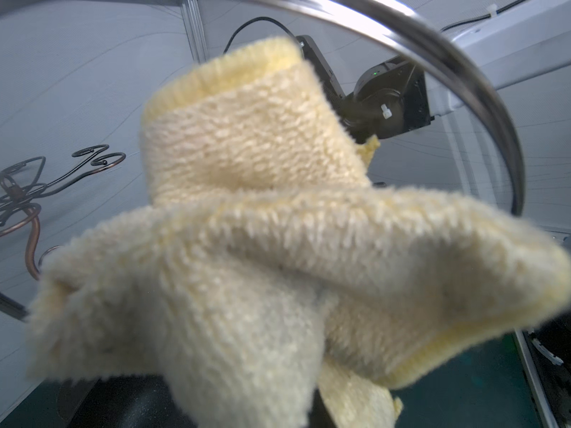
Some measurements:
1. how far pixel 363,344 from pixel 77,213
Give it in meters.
0.555
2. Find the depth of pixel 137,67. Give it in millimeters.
523
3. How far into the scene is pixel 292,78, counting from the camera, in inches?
2.2
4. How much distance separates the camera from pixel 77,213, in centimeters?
43.4
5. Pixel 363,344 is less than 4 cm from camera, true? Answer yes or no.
no
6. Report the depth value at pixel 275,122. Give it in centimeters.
5.6
